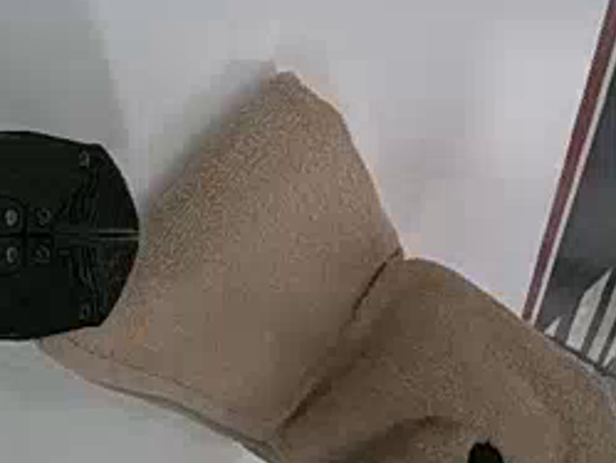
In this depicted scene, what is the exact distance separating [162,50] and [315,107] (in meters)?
0.078

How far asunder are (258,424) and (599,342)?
19.839 feet

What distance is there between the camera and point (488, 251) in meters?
0.517

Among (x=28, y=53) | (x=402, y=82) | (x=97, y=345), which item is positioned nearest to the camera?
(x=28, y=53)

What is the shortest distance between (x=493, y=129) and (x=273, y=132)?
24.2cm

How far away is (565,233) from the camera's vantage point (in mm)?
3358

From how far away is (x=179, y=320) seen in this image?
0.838ft

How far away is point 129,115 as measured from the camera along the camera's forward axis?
0.215 metres

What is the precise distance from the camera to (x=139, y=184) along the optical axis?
0.232 metres

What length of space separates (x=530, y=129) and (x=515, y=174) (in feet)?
0.138

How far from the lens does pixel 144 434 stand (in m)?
0.298

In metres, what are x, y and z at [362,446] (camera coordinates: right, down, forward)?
(0.030, 0.117, 0.289)

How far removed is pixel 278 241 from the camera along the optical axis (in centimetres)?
27.3

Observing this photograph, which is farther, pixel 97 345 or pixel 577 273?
pixel 577 273

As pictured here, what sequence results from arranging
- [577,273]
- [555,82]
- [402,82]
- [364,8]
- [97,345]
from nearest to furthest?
[97,345] → [364,8] → [402,82] → [555,82] → [577,273]

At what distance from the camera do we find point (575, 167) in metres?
2.976

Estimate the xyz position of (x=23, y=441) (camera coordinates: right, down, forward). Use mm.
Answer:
(-130, 96, 245)

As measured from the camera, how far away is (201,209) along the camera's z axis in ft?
0.806

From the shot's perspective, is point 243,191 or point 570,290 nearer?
point 243,191

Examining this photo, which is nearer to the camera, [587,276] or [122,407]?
[122,407]

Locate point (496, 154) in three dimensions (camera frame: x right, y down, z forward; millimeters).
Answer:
(158, -65, 448)

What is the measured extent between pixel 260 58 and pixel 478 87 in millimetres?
200
